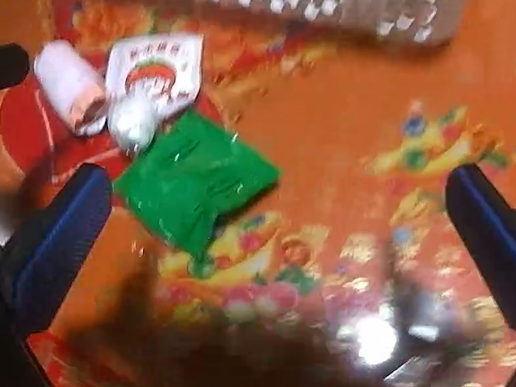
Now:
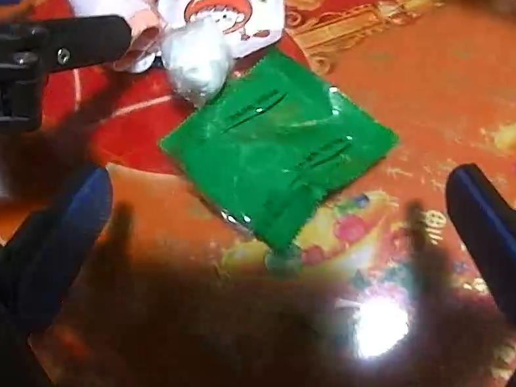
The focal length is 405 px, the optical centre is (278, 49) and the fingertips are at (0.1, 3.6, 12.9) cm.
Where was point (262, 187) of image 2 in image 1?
[178, 213]
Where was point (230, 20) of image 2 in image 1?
[159, 86]
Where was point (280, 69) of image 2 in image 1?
[196, 123]
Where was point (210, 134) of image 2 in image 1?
[144, 176]
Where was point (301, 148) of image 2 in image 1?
[205, 183]
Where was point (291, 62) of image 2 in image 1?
[204, 117]
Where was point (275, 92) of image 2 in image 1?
[190, 142]
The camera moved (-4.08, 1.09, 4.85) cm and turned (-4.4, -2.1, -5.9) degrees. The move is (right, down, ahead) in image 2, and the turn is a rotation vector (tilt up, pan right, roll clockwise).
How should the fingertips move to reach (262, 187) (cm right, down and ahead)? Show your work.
Same point in image 1: (178, 213)
Lens distortion: too large to triangulate
Depth ≈ 12.7 cm
Right of the camera ≈ -0.5 cm
Down from the camera ≈ 4.5 cm
From the fingertips = (right, down, depth) - fingertips = (-0.5, 4.5, 12.7) - (0.1, 3.6, 12.9) = (-0.6, 0.9, -0.2) cm
Between the fingers? yes
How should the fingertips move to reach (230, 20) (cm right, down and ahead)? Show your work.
Same point in image 1: (159, 86)
Lens distortion: too large to triangulate
Depth ≈ 18.8 cm
Right of the camera = (x - centre x) × depth / focal length = (230 - 278) × 18.8 / 405 = -2.2 cm
Down from the camera = (y - centre y) × depth / focal length = (20 - 49) × 18.8 / 405 = -1.3 cm
From the fingertips = (right, down, depth) - fingertips = (-2.2, -1.3, 18.8) - (0.1, 3.6, 12.9) = (-2.3, -4.9, 5.9) cm
Between the fingers? no
